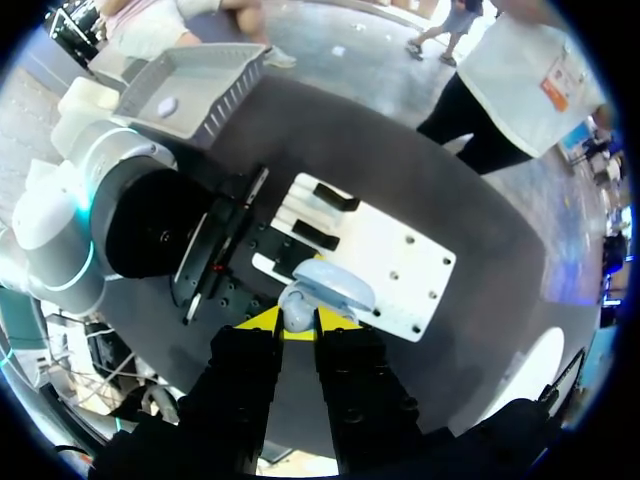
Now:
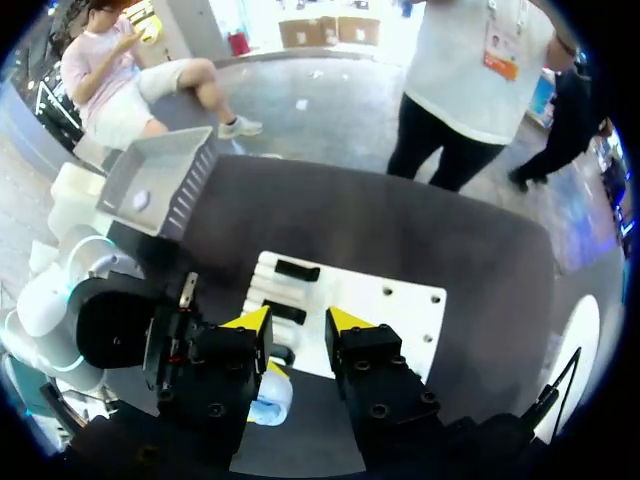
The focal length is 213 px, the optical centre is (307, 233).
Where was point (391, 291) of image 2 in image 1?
[413, 241]
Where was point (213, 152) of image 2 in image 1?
[260, 70]
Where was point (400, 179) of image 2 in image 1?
[438, 147]
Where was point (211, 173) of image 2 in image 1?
[251, 91]
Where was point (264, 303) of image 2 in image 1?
[296, 224]
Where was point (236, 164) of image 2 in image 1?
[280, 87]
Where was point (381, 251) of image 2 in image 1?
[411, 202]
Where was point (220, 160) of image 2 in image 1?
[263, 81]
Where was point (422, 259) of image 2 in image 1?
[443, 222]
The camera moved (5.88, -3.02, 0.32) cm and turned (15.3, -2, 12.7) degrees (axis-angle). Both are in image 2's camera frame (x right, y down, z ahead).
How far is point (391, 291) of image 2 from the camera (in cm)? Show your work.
Same point in image 1: (413, 241)
Lens distortion: too large to triangulate
Depth ≈ 27.5 cm
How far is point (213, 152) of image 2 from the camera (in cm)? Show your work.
Same point in image 1: (260, 70)
Lens distortion: too large to triangulate
Depth ≈ 39.5 cm
